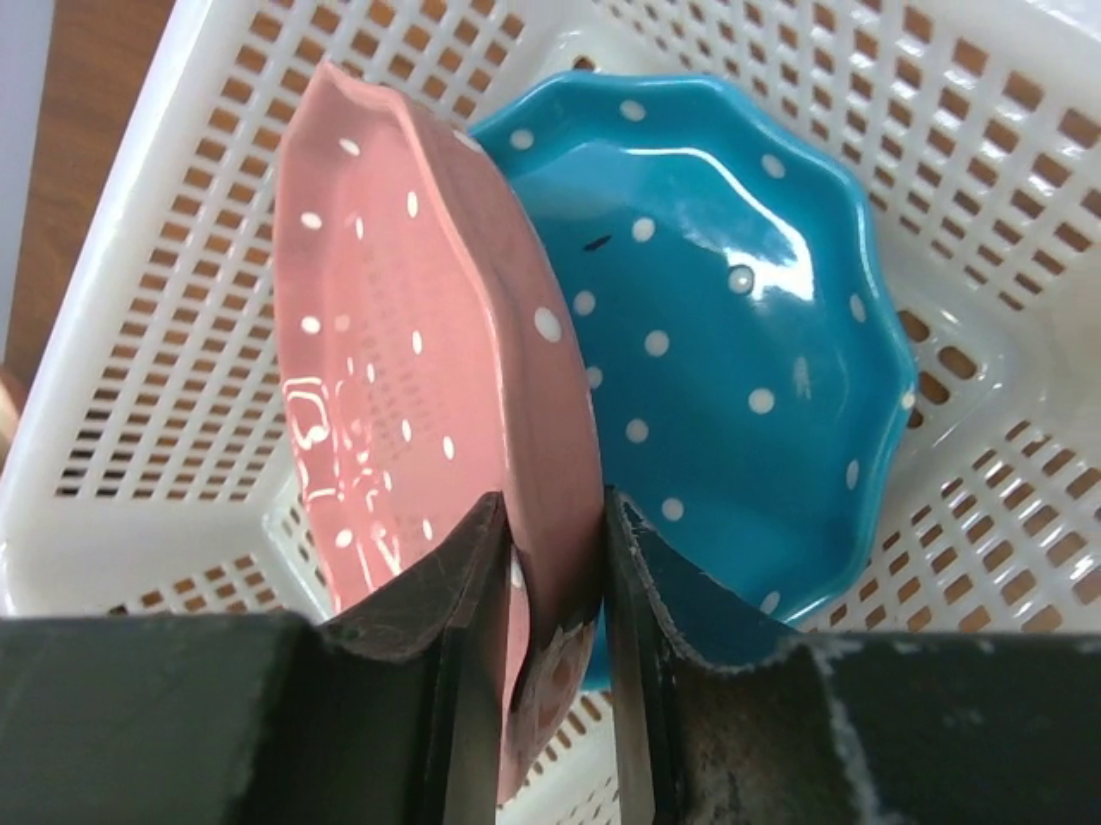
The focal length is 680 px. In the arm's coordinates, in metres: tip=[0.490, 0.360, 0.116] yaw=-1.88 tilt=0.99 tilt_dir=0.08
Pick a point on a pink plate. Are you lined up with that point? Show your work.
Pink plate: pixel (437, 391)
Going straight down, the gripper lands at: (672, 481)
Error right in the image: about -0.049 m
Error up in the image: about 0.027 m
Image right, in the arm's axes = (cos(yaw), sin(yaw)) = (cos(-1.88), sin(-1.88)) = (-0.304, -0.953)
Image up, in the arm's axes = (-sin(yaw), cos(yaw)) = (0.953, -0.304)
Move = error right * image right + error up * image up = -0.049 * (-0.304, -0.953) + 0.027 * (0.953, -0.304) = (0.041, 0.038) m
New position = tip + move = (0.490, 0.360) + (0.041, 0.038) = (0.531, 0.398) m
Distance to move = sqrt(0.041^2 + 0.038^2) = 0.056 m
Lined up (within 0.02 m)? 0.056 >= 0.02, so no
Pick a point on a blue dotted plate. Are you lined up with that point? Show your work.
Blue dotted plate: pixel (709, 241)
Going straight down, the gripper lands at: (672, 481)
Error right in the image: about 0.014 m
Error up in the image: about 0.073 m
Image right, in the arm's axes = (cos(yaw), sin(yaw)) = (cos(-1.88), sin(-1.88)) = (-0.304, -0.953)
Image up, in the arm's axes = (-sin(yaw), cos(yaw)) = (0.953, -0.304)
Move = error right * image right + error up * image up = 0.014 * (-0.304, -0.953) + 0.073 * (0.953, -0.304) = (0.065, -0.036) m
New position = tip + move = (0.490, 0.360) + (0.065, -0.036) = (0.555, 0.324) m
Distance to move = sqrt(0.065^2 + (-0.036)^2) = 0.074 m
Lined up (within 0.02 m)? 0.074 >= 0.02, so no
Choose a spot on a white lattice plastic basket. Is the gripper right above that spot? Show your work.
White lattice plastic basket: pixel (150, 497)
Going straight down, the gripper lands at: (672, 481)
Error right in the image: about -0.229 m
Error up in the image: about -0.014 m
Image right, in the arm's axes = (cos(yaw), sin(yaw)) = (cos(-1.88), sin(-1.88)) = (-0.304, -0.953)
Image up, in the arm's axes = (-sin(yaw), cos(yaw)) = (0.953, -0.304)
Move = error right * image right + error up * image up = -0.229 * (-0.304, -0.953) + (-0.014) * (0.953, -0.304) = (0.056, 0.222) m
New position = tip + move = (0.490, 0.360) + (0.056, 0.222) = (0.546, 0.582) m
Distance to move = sqrt(0.056^2 + 0.222^2) = 0.229 m
Lined up (within 0.02 m)? 0.229 >= 0.02, so no
